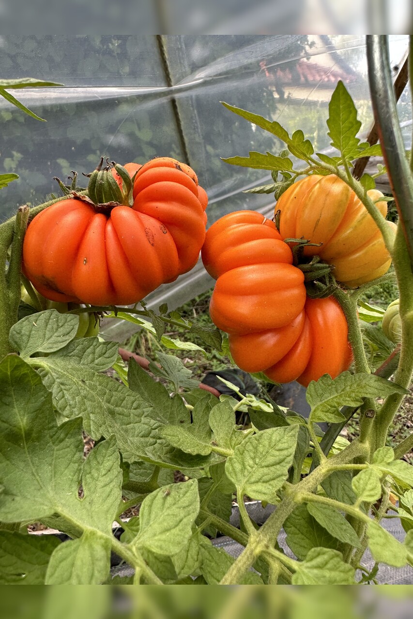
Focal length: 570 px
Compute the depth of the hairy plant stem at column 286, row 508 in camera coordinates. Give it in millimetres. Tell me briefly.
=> Somewhere near 313 millimetres.
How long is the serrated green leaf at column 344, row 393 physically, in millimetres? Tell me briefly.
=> I'd guess 57 millimetres.
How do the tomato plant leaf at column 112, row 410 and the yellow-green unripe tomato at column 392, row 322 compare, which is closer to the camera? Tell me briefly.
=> That would be the tomato plant leaf.
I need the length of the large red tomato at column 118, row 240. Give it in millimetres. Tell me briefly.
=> I'd put the large red tomato at column 118, row 240 at 142 millimetres.
